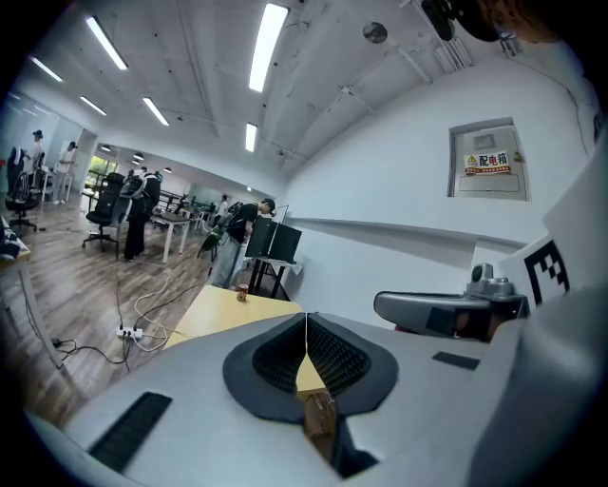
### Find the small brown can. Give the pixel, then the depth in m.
column 242, row 292, 0.73 m

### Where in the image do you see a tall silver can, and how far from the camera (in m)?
not in view

